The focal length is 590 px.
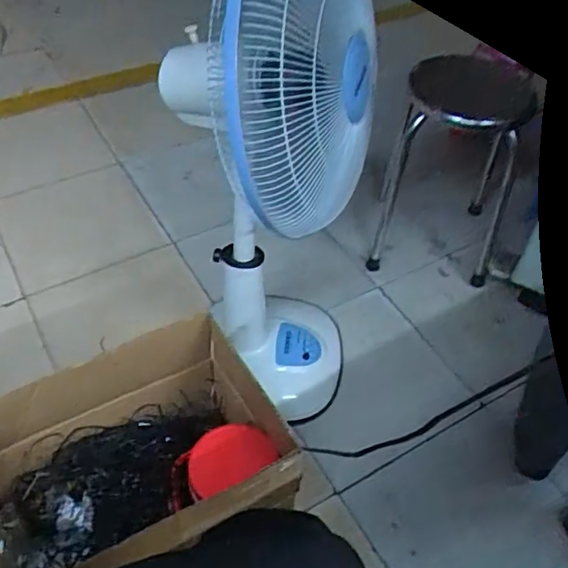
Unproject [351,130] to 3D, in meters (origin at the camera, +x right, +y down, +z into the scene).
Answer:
(0.093, -0.212, 0.816)

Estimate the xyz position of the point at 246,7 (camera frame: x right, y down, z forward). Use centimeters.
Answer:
(-3.9, -29.0, 62.2)

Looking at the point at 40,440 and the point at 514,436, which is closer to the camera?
the point at 40,440

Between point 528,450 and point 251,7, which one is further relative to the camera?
point 528,450

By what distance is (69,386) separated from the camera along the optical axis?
0.942 metres

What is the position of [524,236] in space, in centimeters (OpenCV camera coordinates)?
(57.6, -11.3, 142.1)

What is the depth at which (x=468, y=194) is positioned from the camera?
1776 millimetres

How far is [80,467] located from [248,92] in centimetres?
71.6

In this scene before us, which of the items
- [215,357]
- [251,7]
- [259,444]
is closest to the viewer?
[251,7]

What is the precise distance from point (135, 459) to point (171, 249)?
28.62 inches

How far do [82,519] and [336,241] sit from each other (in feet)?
2.979

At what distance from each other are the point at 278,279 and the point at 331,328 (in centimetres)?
17.9

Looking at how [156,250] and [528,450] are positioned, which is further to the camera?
[156,250]

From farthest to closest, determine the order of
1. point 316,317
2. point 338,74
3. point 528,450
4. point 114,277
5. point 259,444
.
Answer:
point 114,277 → point 316,317 → point 528,450 → point 259,444 → point 338,74

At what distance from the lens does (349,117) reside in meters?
0.792

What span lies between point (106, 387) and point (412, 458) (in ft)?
2.138

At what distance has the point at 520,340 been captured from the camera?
1522mm

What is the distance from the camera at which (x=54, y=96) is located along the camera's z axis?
203.7cm

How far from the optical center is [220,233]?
5.441 ft

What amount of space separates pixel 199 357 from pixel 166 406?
0.360ft

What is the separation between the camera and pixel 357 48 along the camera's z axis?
0.774m

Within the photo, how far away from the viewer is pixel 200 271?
1.690 meters

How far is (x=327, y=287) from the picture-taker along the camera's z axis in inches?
59.70
